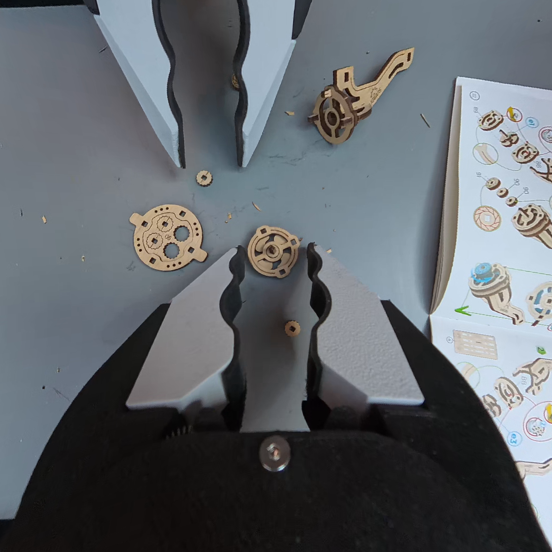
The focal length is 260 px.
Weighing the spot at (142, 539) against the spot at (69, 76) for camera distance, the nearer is the spot at (142, 539).
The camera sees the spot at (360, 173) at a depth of 6 inches.
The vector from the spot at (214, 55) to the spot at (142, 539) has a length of 9 inches.
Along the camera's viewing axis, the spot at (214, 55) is 7 inches out.
